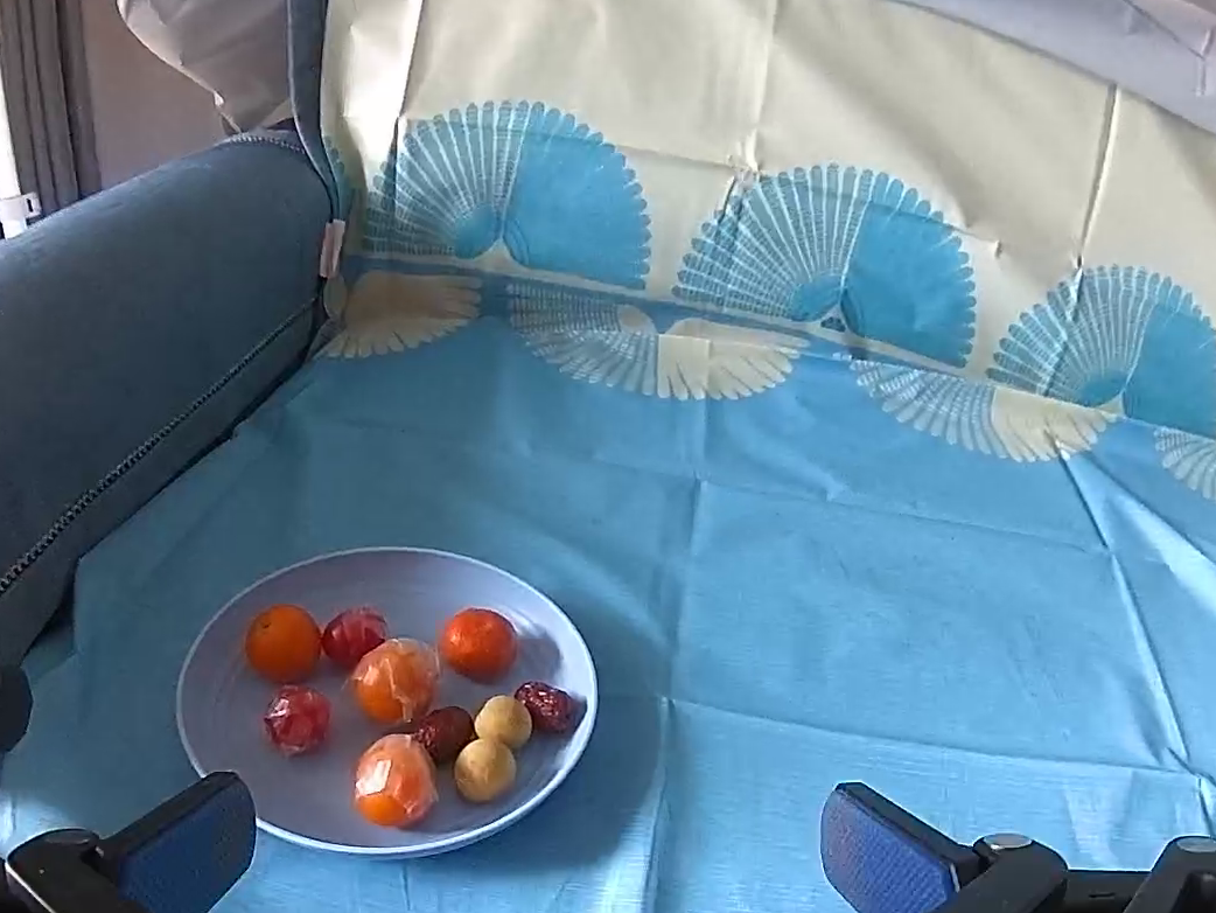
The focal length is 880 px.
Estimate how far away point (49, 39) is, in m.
0.801
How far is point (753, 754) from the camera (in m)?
0.403
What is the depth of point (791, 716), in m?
0.422
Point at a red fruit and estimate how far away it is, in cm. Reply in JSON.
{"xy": [298, 717], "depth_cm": 37.3}
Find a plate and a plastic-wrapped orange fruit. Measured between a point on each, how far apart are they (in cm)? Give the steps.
Plate: at (304, 796), depth ≈ 35.7 cm
Plastic-wrapped orange fruit: at (395, 780), depth ≈ 34.2 cm
Gap in the image plane ≈ 4.4 cm
Depth gap = 35.7 - 34.2 = 1.5 cm
Distance = √(gap in the image plane² + depth gap²) = √(4.4² + 1.5²) = 4.6 cm
